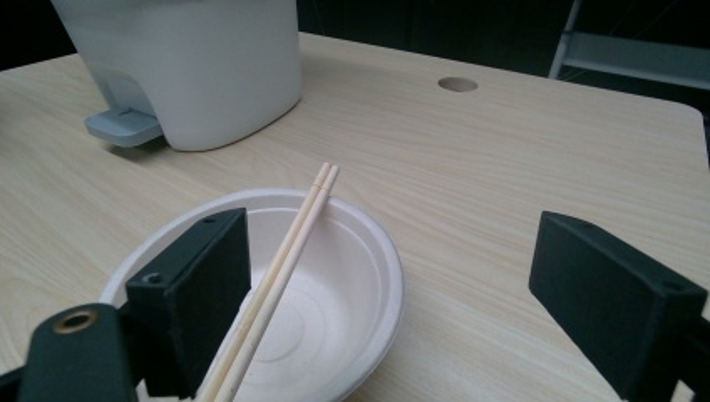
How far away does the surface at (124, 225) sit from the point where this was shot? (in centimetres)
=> 25.7 centimetres
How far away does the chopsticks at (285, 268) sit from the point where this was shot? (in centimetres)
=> 16.2 centimetres
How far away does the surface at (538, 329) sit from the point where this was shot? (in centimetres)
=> 19.0 centimetres
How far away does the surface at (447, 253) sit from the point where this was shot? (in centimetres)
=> 23.2 centimetres
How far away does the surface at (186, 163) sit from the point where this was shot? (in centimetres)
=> 32.0 centimetres
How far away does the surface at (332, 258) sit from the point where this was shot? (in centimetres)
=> 20.9 centimetres
